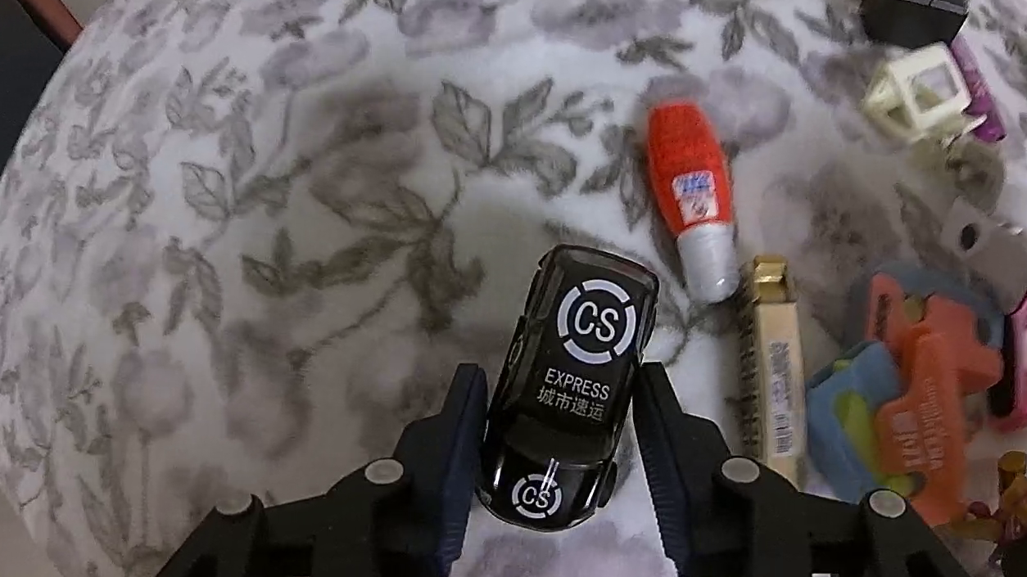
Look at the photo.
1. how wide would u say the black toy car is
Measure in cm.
2.9 cm.
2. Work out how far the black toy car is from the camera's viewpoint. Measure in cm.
10.2 cm.
